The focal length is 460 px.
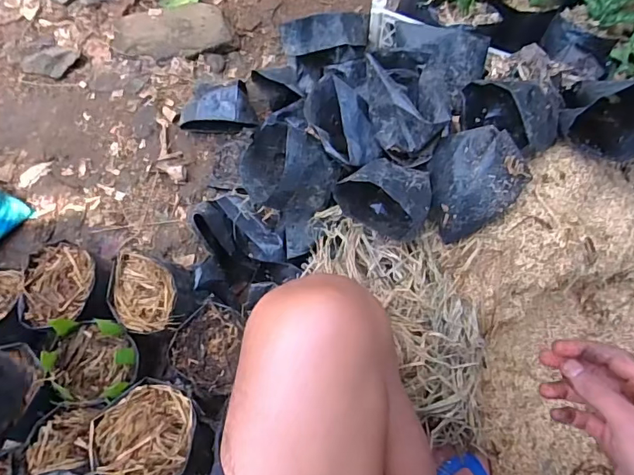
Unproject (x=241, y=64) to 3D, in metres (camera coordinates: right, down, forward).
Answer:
(-0.161, -0.372, 1.001)

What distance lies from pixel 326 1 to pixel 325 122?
1.823ft

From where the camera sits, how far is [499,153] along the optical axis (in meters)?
0.541

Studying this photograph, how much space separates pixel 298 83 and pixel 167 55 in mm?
342

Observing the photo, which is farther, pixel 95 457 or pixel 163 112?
pixel 163 112

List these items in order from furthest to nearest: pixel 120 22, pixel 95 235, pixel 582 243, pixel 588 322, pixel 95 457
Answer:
pixel 120 22
pixel 95 235
pixel 588 322
pixel 582 243
pixel 95 457

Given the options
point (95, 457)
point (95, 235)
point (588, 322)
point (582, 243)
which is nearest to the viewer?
point (95, 457)

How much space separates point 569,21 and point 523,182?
0.464 m

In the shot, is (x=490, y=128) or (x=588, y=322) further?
(x=588, y=322)

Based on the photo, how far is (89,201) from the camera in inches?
32.72

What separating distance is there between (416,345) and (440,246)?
144mm

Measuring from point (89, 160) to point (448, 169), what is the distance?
666 mm

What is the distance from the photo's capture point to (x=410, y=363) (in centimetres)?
55.9

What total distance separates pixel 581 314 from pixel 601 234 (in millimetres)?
144

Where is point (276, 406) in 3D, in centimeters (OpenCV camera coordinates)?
(-2.8, 11.9, 31.8)

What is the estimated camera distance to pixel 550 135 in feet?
1.905

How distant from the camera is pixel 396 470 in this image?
1.240ft

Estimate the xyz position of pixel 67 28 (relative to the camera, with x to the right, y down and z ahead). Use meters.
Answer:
(-0.545, -0.457, 1.031)

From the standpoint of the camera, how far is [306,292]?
0.337 m

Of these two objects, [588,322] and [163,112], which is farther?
[163,112]

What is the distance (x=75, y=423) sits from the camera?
1.920 feet

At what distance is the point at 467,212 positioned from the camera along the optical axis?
55.9 cm

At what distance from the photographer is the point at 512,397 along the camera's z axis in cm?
63.6
